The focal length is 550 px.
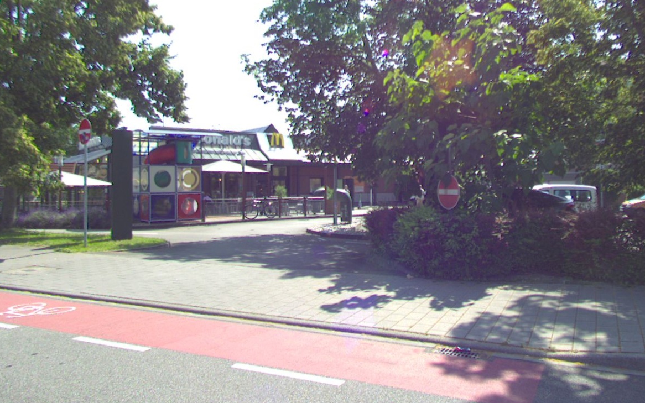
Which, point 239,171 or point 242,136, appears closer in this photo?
point 239,171

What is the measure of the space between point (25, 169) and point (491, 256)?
1058 centimetres

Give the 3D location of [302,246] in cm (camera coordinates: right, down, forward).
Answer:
(-53, 121, 1555)

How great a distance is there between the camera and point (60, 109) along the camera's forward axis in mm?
16237

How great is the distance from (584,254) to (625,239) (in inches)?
22.0

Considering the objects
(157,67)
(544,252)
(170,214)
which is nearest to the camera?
(544,252)

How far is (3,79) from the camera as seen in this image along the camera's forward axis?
14.3m

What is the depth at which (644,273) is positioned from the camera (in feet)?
23.7

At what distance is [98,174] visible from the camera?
39096 millimetres

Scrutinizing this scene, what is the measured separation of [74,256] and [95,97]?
656cm

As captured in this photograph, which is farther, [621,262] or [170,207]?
[170,207]

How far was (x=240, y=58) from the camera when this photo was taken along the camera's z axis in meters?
17.4

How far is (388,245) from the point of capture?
10085mm

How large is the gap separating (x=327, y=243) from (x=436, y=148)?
24.1ft

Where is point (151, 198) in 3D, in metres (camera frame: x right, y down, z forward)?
(-7.37, -0.14, 24.08)

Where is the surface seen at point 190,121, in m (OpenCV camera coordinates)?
(-4.24, -2.51, 17.80)

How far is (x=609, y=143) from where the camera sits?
9753mm

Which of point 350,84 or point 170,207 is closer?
point 350,84

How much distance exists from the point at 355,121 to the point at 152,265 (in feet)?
27.5

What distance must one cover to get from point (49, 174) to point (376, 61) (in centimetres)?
1028

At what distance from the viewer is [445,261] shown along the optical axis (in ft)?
27.4

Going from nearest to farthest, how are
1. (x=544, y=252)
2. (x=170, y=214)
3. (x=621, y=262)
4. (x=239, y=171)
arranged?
1. (x=621, y=262)
2. (x=544, y=252)
3. (x=170, y=214)
4. (x=239, y=171)

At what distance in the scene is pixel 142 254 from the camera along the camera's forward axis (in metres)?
12.8
